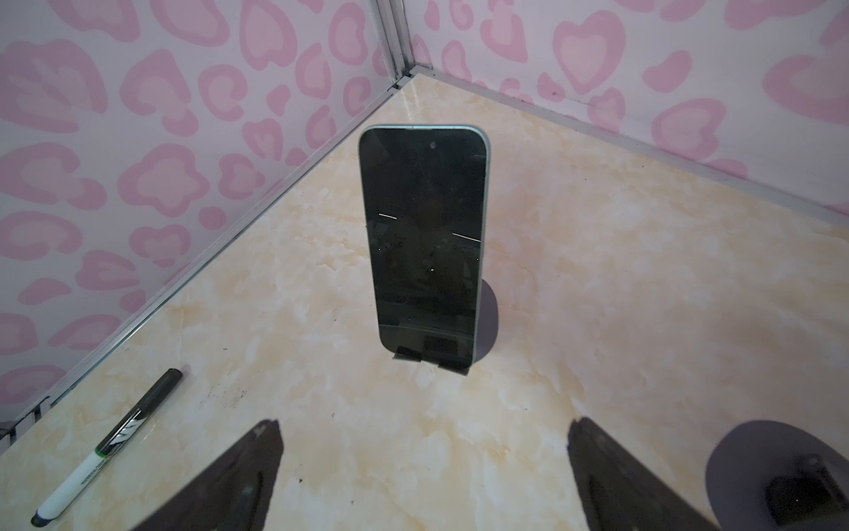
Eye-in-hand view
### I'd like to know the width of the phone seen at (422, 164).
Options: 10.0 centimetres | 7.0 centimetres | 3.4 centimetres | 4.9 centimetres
7.0 centimetres

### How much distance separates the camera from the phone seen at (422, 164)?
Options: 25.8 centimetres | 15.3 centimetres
15.3 centimetres

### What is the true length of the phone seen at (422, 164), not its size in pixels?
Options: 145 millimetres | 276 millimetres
145 millimetres

